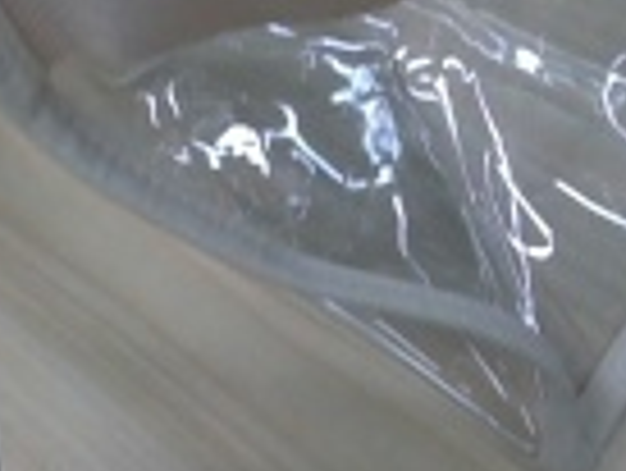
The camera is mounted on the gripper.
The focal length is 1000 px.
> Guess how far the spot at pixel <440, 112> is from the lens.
Around 267 millimetres
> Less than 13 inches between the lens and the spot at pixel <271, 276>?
Yes
